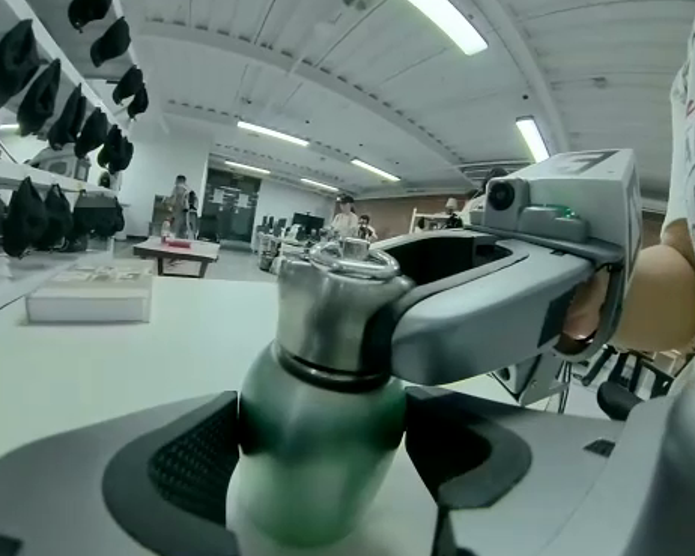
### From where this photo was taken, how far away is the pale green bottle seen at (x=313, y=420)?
7.5 cm

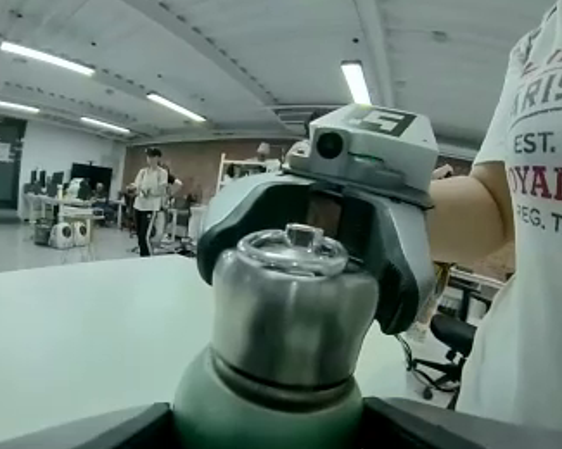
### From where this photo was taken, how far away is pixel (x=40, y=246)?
318.3 cm

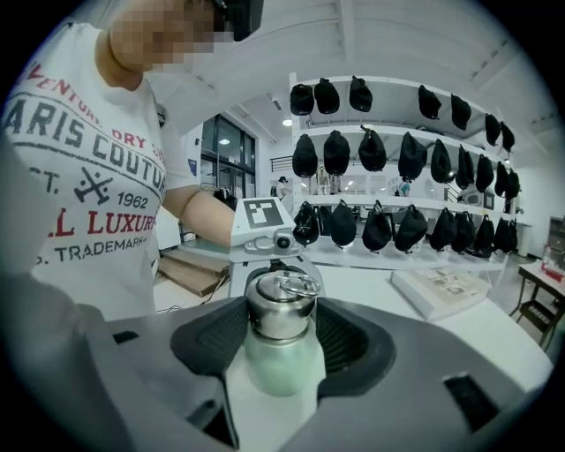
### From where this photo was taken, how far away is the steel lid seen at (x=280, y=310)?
9.5 cm

